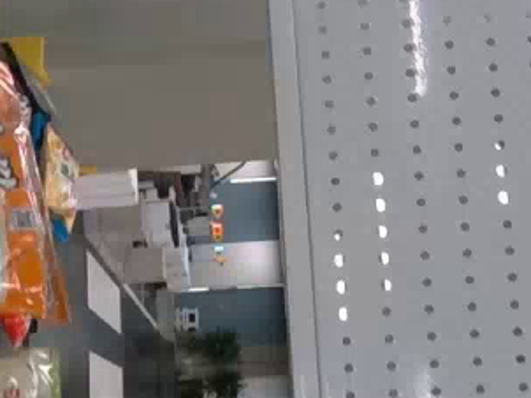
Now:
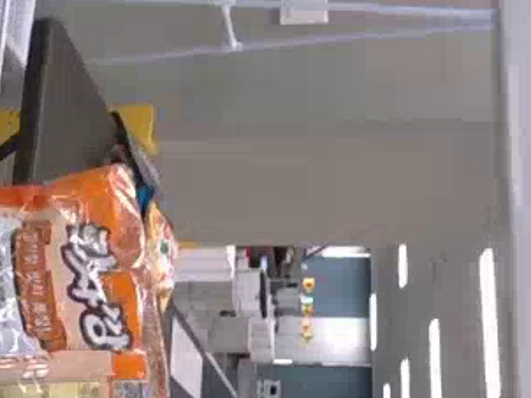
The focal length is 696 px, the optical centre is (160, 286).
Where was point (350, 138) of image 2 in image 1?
[230, 56]
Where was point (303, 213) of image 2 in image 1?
[195, 133]
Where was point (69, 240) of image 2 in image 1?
out of view
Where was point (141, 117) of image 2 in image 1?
[32, 47]
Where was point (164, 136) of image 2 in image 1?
[55, 65]
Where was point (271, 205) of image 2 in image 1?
[165, 126]
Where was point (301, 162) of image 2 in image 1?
[188, 83]
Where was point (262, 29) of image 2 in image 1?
out of view
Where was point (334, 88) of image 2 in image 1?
[212, 10]
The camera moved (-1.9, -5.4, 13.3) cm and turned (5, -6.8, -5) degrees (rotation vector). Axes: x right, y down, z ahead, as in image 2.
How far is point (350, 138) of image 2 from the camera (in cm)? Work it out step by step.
Same point in image 1: (230, 56)
Lens distortion: small
With the camera's turn undone = (230, 56) rotated by (-5, 6.8, 5) degrees = (329, 128)
Disparity in x = 329 - 350 = -21 px
Pixels from centre = 329 - 160 = 169 px
Depth = (focal length × move right - pixels from centre × move ahead) / disparity = (696 × (-1.9) - 169 × 13.3) / (-21) = (-1322.4 - 2247.7) / (-21) = -3570.1 / (-21) = 170.0 cm
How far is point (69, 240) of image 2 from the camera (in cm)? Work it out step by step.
Same point in image 1: out of view, so can't triangulate
Depth ≈ 29.7 cm
